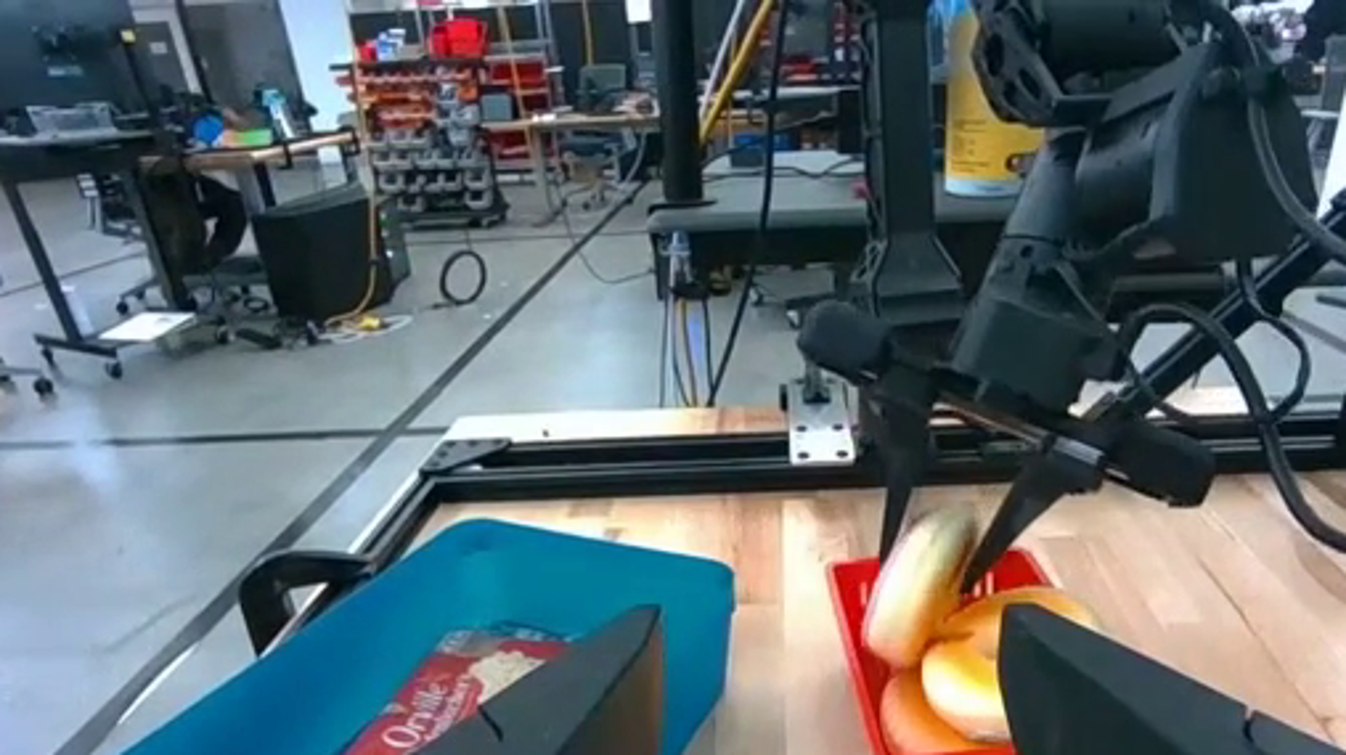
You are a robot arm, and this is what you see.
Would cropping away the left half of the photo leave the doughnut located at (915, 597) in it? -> yes
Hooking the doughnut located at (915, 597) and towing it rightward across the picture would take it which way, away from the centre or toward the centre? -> away from the centre
